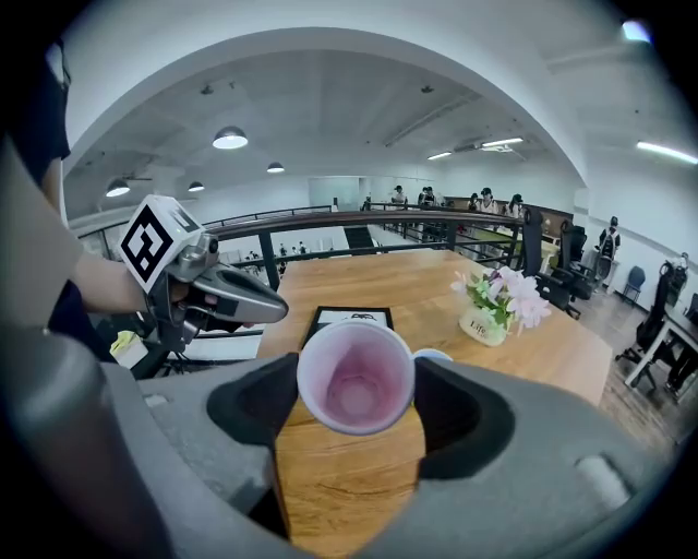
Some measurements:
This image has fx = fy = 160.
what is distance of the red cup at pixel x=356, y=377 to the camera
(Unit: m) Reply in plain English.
In this image, the depth of the red cup at pixel x=356, y=377 is roughly 0.108 metres.
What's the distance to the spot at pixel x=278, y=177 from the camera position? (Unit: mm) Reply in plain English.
The z-distance from the camera to the spot at pixel x=278, y=177 is 4558 millimetres.
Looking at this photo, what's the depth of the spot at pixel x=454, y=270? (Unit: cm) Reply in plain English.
In this image, the depth of the spot at pixel x=454, y=270 is roughly 70.6 centimetres.
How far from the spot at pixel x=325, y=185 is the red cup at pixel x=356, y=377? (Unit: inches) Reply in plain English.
Going straight from the red cup at pixel x=356, y=377 to the spot at pixel x=325, y=185 covers 233.5 inches.
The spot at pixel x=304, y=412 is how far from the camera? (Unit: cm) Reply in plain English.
Seen from the camera, the spot at pixel x=304, y=412 lies at a depth of 21.5 centimetres.
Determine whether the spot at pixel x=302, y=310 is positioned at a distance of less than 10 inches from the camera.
no
